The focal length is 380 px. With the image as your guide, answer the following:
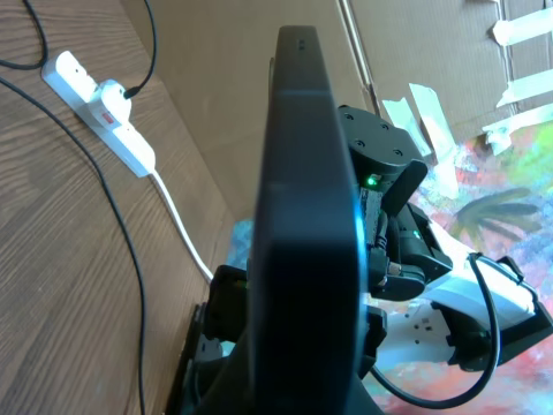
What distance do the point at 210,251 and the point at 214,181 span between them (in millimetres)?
242

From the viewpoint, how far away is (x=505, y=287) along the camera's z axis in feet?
1.242

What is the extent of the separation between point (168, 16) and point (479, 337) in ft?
2.682

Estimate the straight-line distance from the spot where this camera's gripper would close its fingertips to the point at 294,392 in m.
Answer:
0.041

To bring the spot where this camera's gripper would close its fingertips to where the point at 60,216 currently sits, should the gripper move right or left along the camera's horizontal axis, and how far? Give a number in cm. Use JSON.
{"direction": "left", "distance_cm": 24.0}

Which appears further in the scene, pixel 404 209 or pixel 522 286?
pixel 522 286

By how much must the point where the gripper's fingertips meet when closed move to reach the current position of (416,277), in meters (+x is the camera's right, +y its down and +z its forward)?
(0.105, 0.018, 0.181)

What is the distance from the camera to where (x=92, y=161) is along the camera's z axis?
50.0 cm

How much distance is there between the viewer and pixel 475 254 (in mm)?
370

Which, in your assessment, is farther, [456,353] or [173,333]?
[173,333]

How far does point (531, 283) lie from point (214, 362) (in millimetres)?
1029

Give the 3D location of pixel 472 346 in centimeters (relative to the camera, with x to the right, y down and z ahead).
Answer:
(22.6, 16.0, 42.8)

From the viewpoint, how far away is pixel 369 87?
86.7 cm

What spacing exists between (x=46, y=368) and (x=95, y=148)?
29.8 centimetres

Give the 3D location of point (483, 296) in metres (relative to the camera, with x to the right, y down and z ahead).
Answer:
(0.200, 0.086, 0.360)

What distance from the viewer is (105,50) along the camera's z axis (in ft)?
2.133

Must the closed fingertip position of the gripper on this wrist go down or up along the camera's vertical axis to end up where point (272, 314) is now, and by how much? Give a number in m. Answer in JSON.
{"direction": "up", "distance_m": 0.020}

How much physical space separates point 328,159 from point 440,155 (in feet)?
3.188

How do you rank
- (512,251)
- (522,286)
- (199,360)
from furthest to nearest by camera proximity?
(512,251)
(199,360)
(522,286)

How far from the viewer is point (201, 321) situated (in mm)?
597

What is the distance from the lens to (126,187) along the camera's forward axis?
561 millimetres

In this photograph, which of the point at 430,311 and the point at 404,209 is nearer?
the point at 404,209

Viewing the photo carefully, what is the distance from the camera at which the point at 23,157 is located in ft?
1.285

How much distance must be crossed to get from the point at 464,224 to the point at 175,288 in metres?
0.810

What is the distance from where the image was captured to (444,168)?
0.953m

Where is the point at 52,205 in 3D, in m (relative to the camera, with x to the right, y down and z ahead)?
(-0.246, -0.002, 0.407)

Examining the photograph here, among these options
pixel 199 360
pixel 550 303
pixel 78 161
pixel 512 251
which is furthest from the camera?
pixel 550 303
